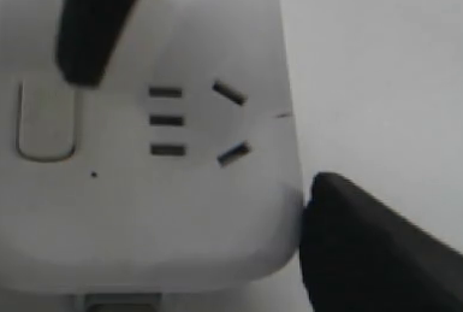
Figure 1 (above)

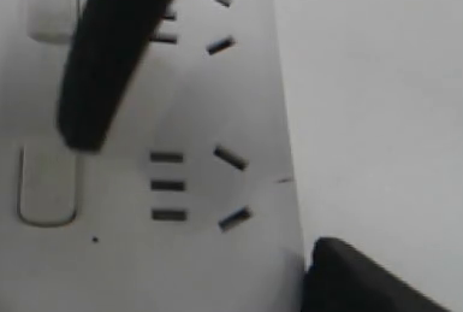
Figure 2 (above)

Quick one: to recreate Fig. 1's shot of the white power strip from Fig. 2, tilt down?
Yes.
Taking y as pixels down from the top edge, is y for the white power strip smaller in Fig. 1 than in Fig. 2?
Yes.
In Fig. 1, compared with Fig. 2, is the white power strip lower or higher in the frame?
Higher.
